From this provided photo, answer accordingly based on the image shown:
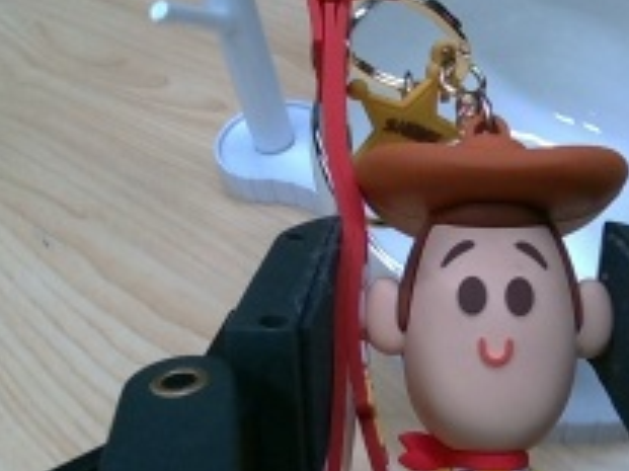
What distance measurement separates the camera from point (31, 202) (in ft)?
1.17

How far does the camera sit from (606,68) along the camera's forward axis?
9.05 inches

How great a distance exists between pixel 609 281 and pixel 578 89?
0.17m

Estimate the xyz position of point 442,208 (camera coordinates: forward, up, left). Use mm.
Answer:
(90, 4, -18)

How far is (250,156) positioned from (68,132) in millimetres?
125

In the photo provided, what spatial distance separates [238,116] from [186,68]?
0.09 metres

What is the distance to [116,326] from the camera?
0.955 feet

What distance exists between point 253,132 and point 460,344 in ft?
0.81

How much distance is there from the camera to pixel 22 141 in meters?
0.39

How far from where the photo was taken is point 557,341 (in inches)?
3.27

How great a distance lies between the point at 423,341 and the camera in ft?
0.28

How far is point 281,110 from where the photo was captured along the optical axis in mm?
311

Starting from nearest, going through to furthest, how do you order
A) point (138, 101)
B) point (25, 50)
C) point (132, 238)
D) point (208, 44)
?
point (132, 238) < point (138, 101) < point (208, 44) < point (25, 50)

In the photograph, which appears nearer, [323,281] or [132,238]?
[323,281]

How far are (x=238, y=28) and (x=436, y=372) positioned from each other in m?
0.22

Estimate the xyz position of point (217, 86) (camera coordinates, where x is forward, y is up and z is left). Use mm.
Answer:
(391, 85, 53)

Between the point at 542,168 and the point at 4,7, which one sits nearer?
the point at 542,168

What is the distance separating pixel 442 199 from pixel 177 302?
0.722ft

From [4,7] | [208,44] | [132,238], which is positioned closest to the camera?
[132,238]

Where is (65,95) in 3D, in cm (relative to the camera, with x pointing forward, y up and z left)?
(41.5, 8.2, 14.3)

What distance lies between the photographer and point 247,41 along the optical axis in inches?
11.00

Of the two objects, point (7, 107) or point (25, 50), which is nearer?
point (7, 107)

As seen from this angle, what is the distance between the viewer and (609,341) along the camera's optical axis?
0.300 ft
